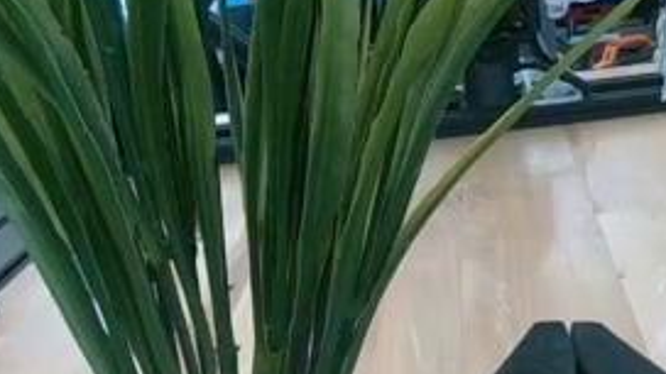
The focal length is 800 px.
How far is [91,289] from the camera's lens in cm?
14.5

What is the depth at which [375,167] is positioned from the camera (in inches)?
5.39

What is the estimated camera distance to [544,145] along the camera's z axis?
0.685m

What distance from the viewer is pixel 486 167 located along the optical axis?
66.0 centimetres

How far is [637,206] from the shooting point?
52.9 centimetres

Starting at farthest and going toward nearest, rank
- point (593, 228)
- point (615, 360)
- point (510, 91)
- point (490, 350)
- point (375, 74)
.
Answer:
point (510, 91) → point (593, 228) → point (490, 350) → point (375, 74) → point (615, 360)

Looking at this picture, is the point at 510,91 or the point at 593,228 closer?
the point at 593,228

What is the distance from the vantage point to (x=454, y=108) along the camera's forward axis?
0.766 m

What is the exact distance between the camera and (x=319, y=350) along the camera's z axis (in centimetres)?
15.0

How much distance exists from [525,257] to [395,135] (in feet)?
1.248

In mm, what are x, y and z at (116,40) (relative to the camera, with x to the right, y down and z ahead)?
(-32, -22, 131)

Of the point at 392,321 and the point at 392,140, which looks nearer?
the point at 392,140

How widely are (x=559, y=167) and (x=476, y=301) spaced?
21.8 cm

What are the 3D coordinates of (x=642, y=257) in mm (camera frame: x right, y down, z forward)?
(192, 44, 461)

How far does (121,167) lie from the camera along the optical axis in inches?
5.40

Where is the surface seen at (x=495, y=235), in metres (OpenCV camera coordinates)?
(0.114, 0.034, 0.534)

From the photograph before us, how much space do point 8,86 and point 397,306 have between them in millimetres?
363

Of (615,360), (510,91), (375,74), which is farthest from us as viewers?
(510,91)

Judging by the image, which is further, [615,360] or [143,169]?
[143,169]

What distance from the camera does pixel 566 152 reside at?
0.661 meters

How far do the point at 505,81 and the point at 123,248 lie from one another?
63.3 cm

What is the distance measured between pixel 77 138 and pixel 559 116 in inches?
25.74

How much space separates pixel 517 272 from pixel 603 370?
1.337 feet
